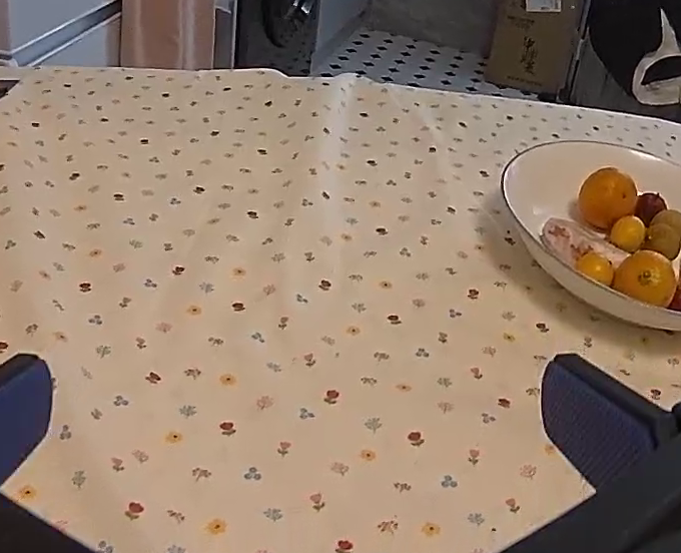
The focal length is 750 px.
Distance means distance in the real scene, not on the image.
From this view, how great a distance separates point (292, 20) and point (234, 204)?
1.722 meters

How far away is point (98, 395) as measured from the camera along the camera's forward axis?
1.099ft

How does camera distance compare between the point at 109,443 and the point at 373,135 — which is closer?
the point at 109,443

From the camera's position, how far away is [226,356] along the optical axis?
37.2cm

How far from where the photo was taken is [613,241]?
1.572 feet

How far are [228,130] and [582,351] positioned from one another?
1.028ft

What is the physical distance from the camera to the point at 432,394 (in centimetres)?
36.8

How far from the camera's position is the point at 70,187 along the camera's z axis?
0.469 metres

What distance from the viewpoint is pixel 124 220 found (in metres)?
0.446

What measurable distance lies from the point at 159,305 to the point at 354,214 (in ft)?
0.508

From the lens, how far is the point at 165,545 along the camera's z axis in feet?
0.920

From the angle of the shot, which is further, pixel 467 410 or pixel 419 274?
pixel 419 274

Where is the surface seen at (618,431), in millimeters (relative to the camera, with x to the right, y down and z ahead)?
(44, 25, 111)

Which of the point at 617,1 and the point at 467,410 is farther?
the point at 617,1

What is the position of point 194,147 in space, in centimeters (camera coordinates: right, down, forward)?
(-10.7, -9.4, 53.6)

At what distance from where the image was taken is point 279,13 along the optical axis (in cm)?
195.1

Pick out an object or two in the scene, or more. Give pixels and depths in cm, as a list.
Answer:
- bench (228,277): 42.4 cm

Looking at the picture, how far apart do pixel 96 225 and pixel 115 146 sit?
3.86 inches
